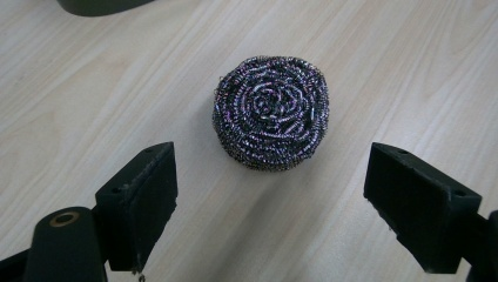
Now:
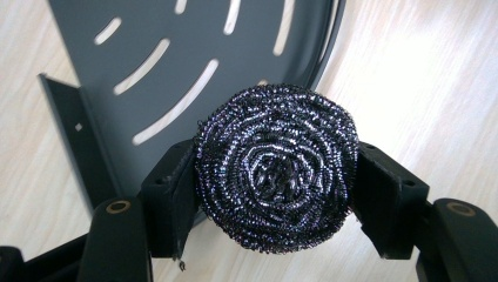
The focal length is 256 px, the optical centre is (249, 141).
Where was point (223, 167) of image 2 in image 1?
moved
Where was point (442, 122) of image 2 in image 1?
out of view
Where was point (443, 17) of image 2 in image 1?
out of view
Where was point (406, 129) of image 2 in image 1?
out of view
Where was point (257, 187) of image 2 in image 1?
moved
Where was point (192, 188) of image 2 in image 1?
on the gripper
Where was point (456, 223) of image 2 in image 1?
on the gripper
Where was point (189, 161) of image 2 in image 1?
on the gripper
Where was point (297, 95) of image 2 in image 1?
moved
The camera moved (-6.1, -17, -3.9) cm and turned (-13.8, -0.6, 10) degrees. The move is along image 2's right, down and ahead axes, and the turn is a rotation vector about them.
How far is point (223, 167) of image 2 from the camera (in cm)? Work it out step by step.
Match in image 1: it moved, so can't triangulate
Estimated depth ~ 8.4 cm
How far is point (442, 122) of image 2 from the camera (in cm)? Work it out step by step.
Match in image 1: out of view, so can't triangulate
Estimated depth ~ 18.7 cm
